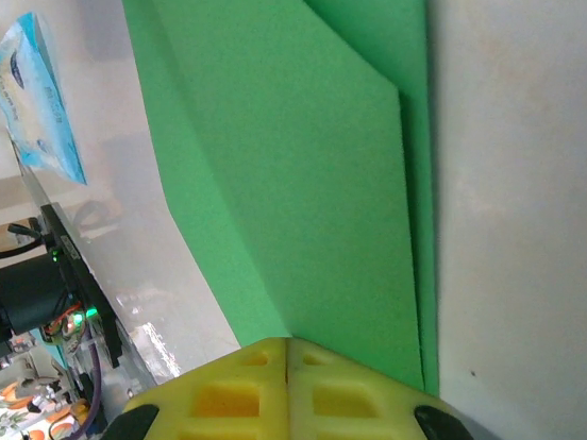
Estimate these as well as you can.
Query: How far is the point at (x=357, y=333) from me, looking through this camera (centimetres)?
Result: around 8 centimetres
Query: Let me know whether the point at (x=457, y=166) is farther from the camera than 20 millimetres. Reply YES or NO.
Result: YES
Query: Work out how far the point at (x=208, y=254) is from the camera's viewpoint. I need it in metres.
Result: around 0.12 metres
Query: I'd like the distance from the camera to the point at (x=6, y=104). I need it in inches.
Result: around 11 inches
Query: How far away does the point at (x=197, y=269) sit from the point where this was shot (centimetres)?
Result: around 14 centimetres
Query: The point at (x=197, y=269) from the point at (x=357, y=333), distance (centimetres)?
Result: around 7 centimetres
